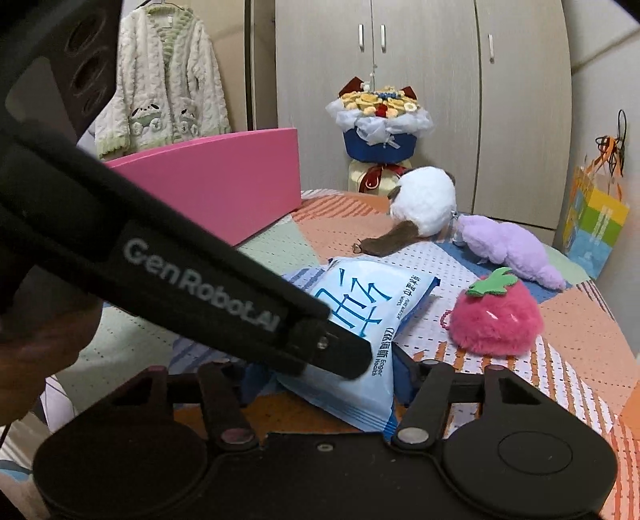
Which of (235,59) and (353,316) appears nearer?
(353,316)

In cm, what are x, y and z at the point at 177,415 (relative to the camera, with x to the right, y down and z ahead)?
(-7.3, 6.7, 12.6)

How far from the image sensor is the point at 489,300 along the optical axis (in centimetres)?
15.4

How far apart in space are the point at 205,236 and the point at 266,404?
111mm

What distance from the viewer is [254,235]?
1.085 ft

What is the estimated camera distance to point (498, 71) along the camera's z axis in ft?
2.120

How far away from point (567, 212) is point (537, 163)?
236 mm

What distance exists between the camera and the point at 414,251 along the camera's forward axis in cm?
27.4

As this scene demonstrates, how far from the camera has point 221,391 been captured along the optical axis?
0.251 ft

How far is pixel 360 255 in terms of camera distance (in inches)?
10.85

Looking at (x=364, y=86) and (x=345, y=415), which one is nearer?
(x=345, y=415)

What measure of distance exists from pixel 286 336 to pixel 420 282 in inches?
4.22

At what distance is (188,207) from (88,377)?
0.510 feet

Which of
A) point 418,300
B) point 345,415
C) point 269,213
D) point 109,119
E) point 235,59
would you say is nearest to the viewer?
point 345,415

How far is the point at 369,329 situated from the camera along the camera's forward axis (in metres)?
0.139

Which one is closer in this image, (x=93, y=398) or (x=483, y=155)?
(x=93, y=398)

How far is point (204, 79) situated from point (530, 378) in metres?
1.290

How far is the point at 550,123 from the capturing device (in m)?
0.661

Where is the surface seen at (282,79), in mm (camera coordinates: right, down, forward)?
(-146, -722, 878)

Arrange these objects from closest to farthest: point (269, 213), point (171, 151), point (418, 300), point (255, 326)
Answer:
1. point (255, 326)
2. point (418, 300)
3. point (171, 151)
4. point (269, 213)

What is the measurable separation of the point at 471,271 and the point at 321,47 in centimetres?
96.3

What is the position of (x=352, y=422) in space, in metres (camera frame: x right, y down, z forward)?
(0.013, 0.063, 0.122)

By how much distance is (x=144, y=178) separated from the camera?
178 millimetres
